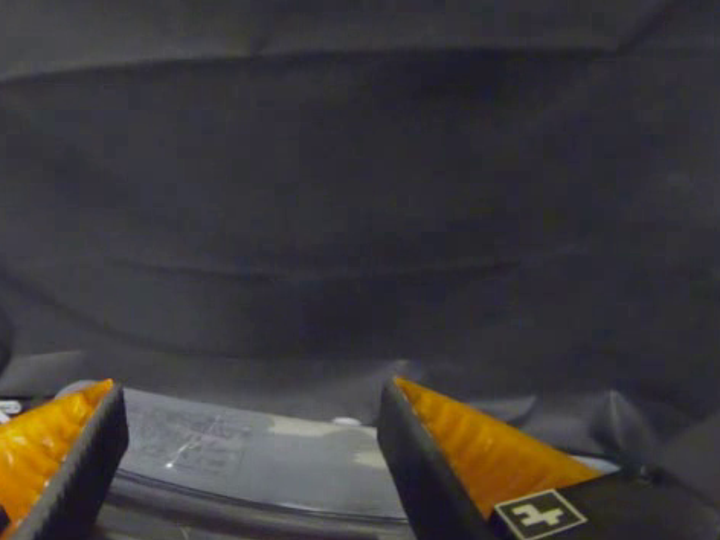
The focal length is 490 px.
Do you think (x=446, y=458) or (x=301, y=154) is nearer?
(x=446, y=458)

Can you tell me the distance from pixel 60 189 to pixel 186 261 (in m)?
0.143

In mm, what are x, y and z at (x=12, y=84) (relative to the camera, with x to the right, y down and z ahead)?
(-269, -162, 288)

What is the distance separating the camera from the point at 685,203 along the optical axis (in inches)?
15.70

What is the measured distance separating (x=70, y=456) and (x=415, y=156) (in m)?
0.317

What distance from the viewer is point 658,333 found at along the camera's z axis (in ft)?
1.681

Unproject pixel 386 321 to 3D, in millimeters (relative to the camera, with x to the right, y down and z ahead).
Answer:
(27, 58, 484)

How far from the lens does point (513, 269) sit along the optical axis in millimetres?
445

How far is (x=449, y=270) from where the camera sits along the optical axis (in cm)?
44.4

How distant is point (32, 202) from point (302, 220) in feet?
0.871

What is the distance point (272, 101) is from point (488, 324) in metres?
0.327

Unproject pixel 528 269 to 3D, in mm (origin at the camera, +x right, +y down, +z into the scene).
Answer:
(159, 4, 445)

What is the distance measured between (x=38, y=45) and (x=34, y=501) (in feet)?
1.141

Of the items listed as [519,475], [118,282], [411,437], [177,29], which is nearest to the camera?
[519,475]

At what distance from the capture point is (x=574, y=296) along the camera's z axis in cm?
47.4

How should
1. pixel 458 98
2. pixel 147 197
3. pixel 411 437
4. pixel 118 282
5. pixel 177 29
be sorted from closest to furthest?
pixel 411 437, pixel 177 29, pixel 458 98, pixel 147 197, pixel 118 282

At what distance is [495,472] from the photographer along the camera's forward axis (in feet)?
0.343

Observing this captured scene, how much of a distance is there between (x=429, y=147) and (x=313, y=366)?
293 mm

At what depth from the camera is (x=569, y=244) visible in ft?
1.395

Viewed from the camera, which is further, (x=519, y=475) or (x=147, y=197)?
(x=147, y=197)

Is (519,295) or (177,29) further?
(519,295)

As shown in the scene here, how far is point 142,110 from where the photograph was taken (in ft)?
1.037

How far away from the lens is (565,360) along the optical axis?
1.714ft
